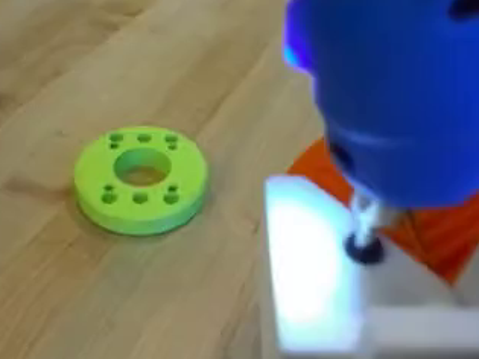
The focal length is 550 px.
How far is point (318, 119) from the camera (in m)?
0.465
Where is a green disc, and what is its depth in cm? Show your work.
Position in the image: (142, 168)
Edge pixels: (75, 181), (206, 181)
Size in the image = 206 - 75 = 131 px
True size ≈ 8.4 cm
Distance from the camera = focal length × true size / size in the image = 550 × 8.4 / 131 = 35.3 cm
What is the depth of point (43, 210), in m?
0.357
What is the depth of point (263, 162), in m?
0.417
